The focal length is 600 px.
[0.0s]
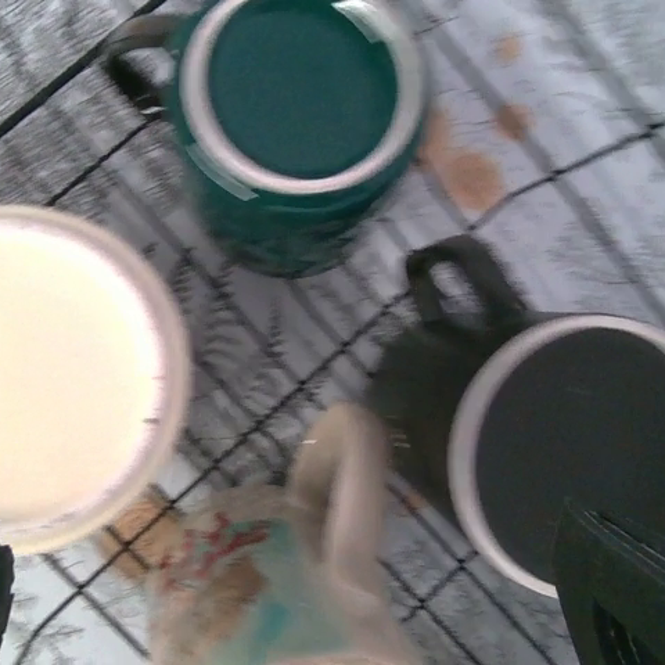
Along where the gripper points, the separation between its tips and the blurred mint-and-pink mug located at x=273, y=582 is 5.1 cm.
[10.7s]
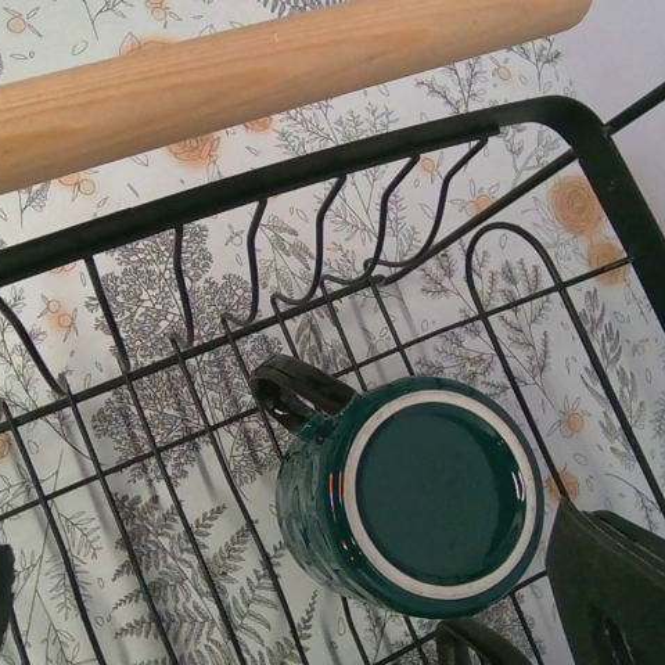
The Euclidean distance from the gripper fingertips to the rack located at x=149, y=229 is 9.9 cm.
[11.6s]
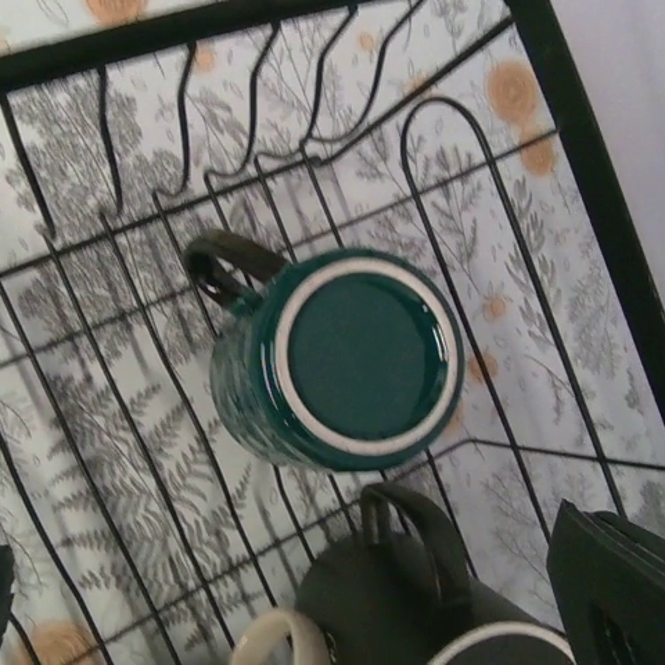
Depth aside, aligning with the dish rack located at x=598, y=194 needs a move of 10.2 cm right and 3.0 cm up.
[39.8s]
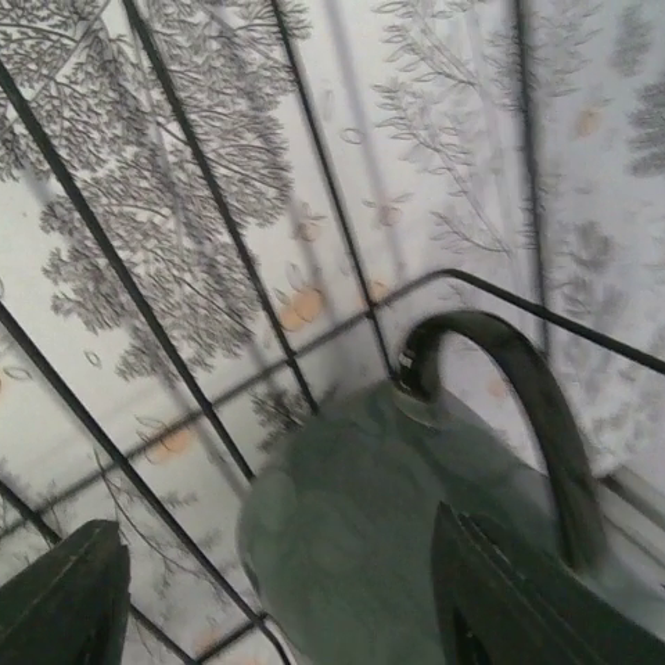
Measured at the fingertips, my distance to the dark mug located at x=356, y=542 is 5.2 cm.
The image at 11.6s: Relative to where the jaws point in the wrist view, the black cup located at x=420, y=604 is 11.6 cm down.
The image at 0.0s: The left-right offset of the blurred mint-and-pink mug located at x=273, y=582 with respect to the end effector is 0.5 cm left.
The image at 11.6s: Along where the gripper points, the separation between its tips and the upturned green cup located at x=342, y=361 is 11.5 cm.
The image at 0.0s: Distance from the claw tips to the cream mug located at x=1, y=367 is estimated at 11.3 cm.
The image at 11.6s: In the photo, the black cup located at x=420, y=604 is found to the right of the gripper.
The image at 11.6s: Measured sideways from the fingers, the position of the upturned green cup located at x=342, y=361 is 1.7 cm right.
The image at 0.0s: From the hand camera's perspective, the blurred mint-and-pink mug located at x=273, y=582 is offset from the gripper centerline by 6.4 cm down.
